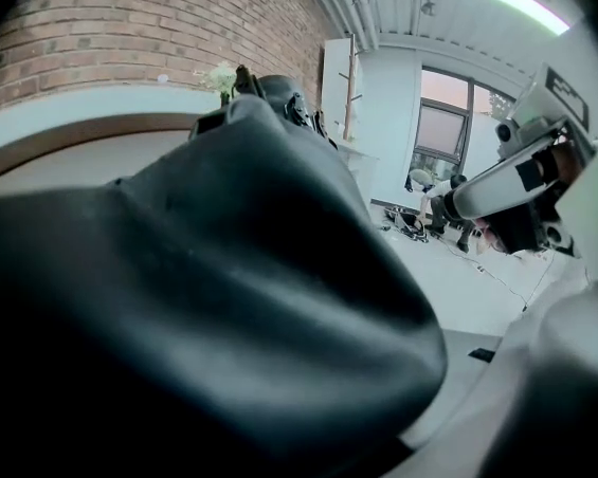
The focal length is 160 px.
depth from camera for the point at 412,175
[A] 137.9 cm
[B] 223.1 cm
B
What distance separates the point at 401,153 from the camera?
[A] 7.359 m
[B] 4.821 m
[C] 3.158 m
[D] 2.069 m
D
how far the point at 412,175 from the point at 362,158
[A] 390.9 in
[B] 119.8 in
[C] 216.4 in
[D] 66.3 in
D
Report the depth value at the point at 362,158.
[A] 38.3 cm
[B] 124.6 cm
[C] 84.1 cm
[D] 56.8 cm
B
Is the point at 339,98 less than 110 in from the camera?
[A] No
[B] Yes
B
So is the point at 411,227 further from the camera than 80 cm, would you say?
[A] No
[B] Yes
B
